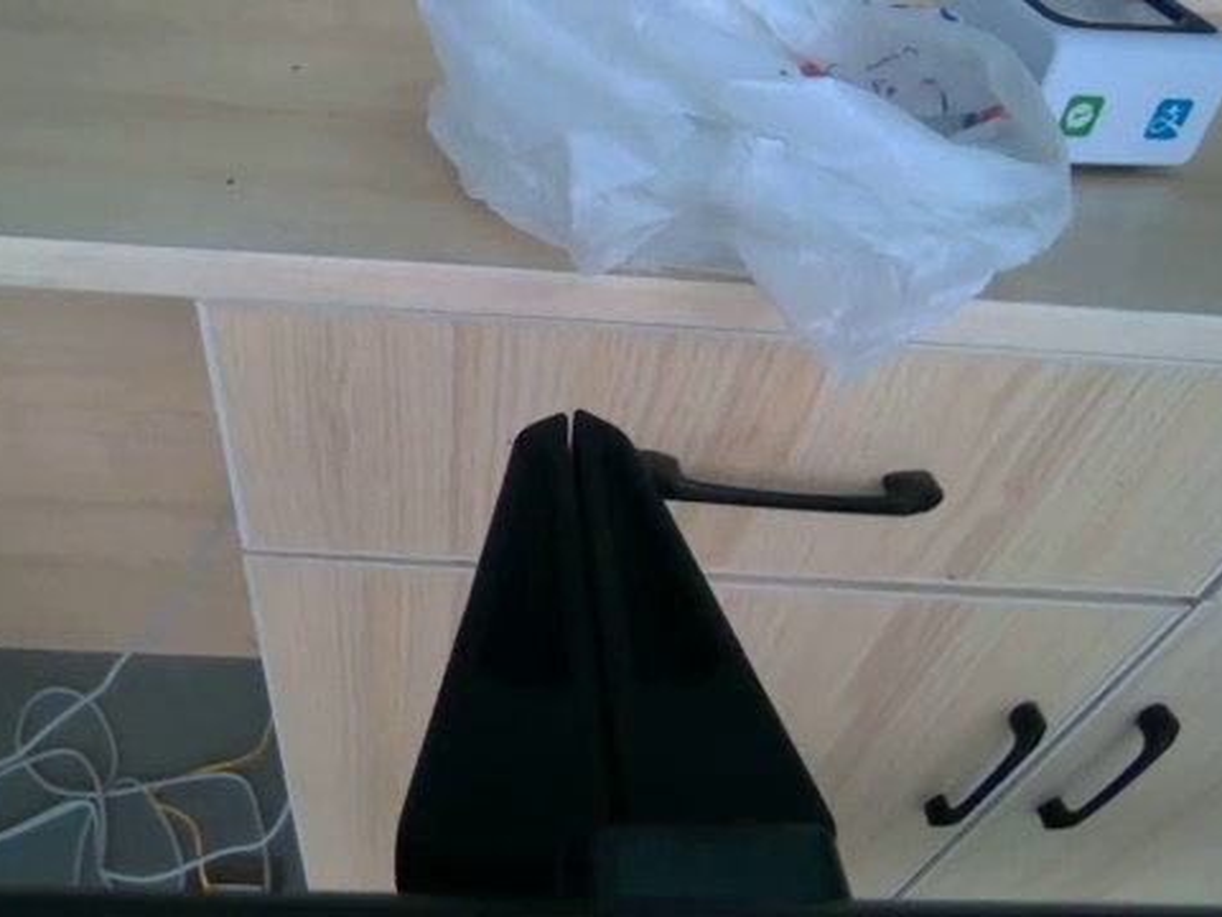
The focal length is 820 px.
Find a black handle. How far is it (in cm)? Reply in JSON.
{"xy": [1159, 724], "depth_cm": 45.1}
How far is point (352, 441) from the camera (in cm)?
30.6
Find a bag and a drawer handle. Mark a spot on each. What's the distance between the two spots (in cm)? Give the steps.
Bag: pixel (808, 143), depth: about 19.4 cm
Drawer handle: pixel (910, 497), depth: about 32.4 cm
Difference in the image plane: about 12.1 cm
Depth difference = 32.4 - 19.4 = 13.0 cm
Straight-line distance = sqrt(difference in the image plane^2 + depth difference^2) = sqrt(12.1^2 + 13.0^2) = 17.8 cm
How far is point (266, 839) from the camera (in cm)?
101.2
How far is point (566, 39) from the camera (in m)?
0.197
